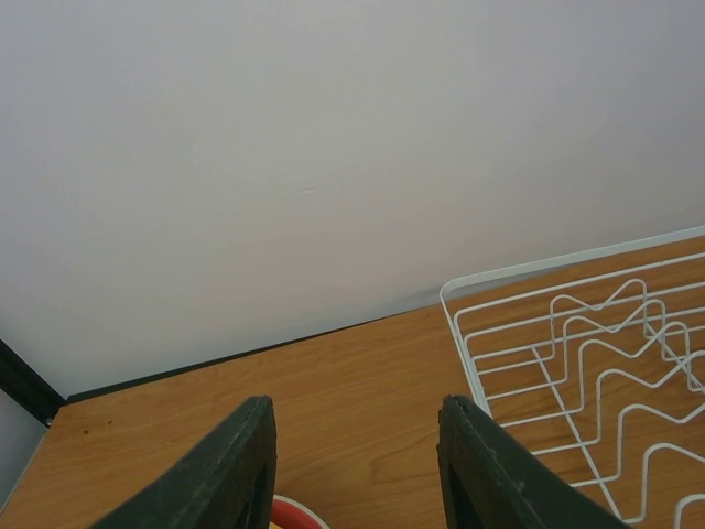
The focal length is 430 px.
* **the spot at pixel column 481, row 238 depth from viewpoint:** 0.516 m.
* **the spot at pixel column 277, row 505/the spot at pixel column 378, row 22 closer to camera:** The spot at pixel column 277, row 505.
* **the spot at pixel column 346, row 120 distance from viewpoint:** 0.424 m.
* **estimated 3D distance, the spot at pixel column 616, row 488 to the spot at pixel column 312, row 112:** 0.411 m.
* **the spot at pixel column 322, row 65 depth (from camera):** 0.395 m.
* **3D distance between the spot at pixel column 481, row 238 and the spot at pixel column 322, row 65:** 0.267 m.
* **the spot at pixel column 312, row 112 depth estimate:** 0.418 m.
